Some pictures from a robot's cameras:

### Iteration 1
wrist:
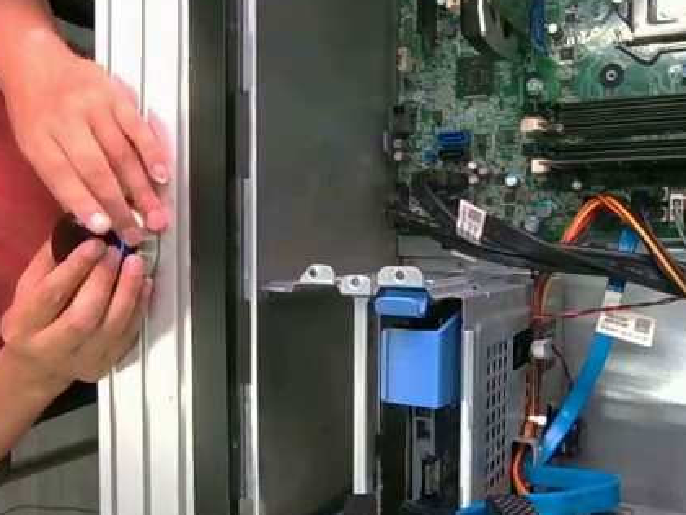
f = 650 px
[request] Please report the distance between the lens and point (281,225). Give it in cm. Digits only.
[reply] 26.3
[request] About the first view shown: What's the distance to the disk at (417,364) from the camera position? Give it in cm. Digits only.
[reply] 22.0
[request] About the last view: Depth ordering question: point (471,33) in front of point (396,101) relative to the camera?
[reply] yes

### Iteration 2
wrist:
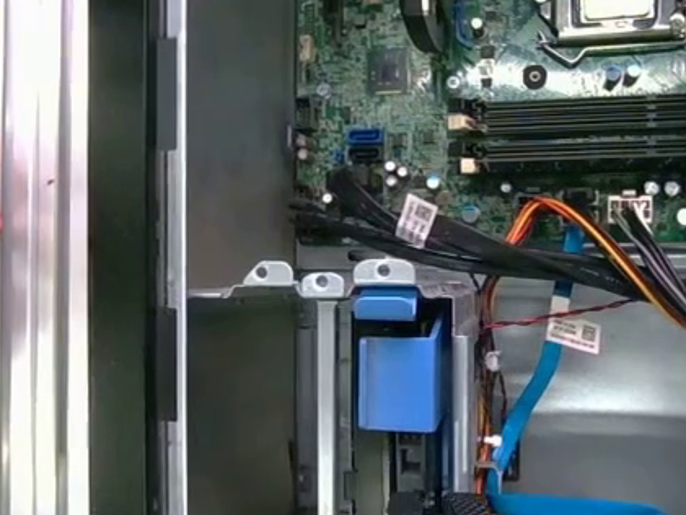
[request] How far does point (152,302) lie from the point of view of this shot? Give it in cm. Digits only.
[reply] 18.6
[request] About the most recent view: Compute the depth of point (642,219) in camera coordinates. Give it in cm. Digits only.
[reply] 26.3
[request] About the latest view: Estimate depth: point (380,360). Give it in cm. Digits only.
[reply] 18.2
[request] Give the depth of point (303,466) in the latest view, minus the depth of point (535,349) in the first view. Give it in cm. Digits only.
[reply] 6.6
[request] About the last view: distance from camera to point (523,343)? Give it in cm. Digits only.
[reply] 32.2
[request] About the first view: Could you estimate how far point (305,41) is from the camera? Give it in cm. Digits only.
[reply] 28.3
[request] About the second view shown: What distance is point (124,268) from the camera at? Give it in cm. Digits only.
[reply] 18.5
